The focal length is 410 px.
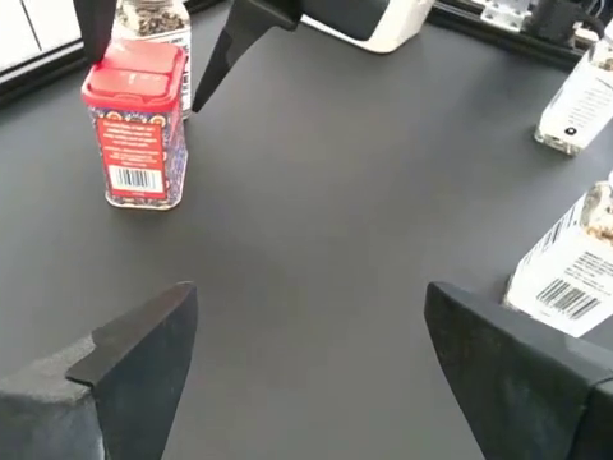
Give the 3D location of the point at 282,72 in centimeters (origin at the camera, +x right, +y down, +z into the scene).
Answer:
(-2.4, -15.4, 40.5)

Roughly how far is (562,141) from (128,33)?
1.229 ft

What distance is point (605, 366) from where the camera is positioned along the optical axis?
6.6 centimetres

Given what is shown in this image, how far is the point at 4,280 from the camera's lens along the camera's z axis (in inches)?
8.10

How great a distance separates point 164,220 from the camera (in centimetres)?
25.5

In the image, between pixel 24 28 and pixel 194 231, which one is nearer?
pixel 194 231

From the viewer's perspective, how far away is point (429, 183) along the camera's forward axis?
0.332 metres

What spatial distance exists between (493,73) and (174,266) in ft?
1.418

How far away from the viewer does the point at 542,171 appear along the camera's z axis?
0.373 metres

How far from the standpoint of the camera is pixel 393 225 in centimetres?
29.4

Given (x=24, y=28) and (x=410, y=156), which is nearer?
(x=410, y=156)

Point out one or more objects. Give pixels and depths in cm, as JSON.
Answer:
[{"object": "red-lidded jar", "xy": [136, 122], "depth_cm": 21.0}]

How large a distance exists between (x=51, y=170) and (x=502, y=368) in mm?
285

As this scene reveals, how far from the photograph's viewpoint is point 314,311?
0.769 ft

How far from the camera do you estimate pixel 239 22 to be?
0.604ft

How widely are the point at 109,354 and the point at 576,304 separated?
0.791 ft

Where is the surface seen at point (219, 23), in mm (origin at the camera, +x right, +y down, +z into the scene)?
(-97, -228, 451)

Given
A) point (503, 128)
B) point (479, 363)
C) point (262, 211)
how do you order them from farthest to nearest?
point (503, 128)
point (262, 211)
point (479, 363)
